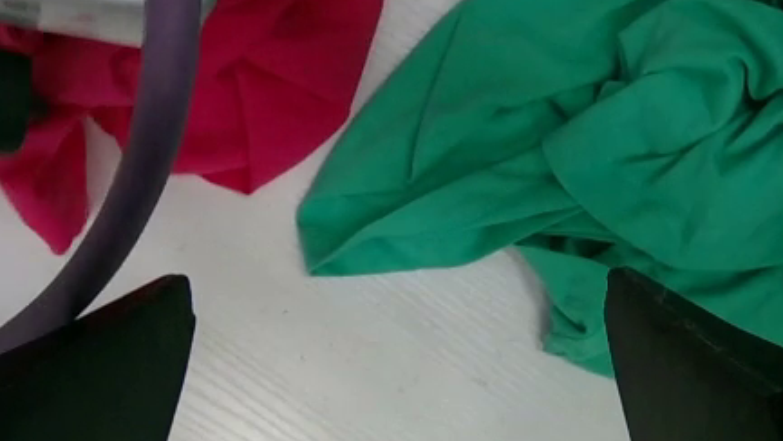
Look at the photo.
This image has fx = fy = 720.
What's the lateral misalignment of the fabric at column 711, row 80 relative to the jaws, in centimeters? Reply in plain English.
Estimate: 11.8 cm right.
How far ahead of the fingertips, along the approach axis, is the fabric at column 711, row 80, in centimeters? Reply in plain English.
About 13.1 cm along the axis.
